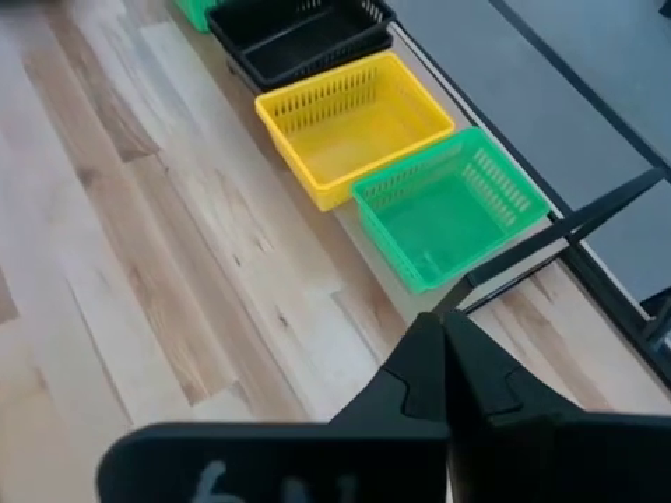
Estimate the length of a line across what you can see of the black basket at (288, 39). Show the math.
Actual size ≈ 16.8 cm
Edges: (222, 46), (390, 46)
Size in the image = 390 − 222 = 168 px
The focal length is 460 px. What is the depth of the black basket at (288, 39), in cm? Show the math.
Distance from the camera = focal length × actual size ÷ size in the image = 460 × 16.8 ÷ 168 = 46.0 cm
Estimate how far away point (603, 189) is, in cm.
172.8
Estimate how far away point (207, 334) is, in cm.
41.2
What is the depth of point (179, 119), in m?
0.51
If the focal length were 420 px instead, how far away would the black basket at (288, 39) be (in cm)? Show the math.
Distance from the camera = focal length × actual size ÷ size in the image = 420 × 16.8 ÷ 168 = 42.0 cm
